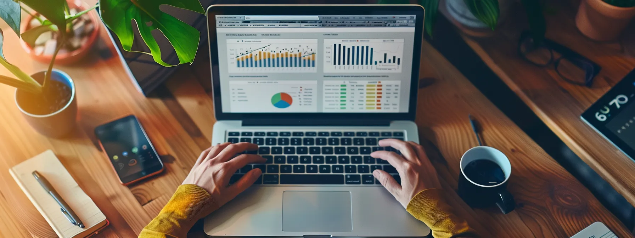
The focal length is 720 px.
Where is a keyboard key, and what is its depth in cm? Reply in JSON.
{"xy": [312, 179], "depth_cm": 109.7}
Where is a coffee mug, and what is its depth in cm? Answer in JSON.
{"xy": [485, 179], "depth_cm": 106.5}
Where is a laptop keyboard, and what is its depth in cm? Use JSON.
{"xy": [316, 156], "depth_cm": 111.9}
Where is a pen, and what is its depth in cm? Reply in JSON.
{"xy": [58, 200], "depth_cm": 106.7}
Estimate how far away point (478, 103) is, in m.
1.201
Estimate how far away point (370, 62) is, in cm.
111.5
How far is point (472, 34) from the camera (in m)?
1.234
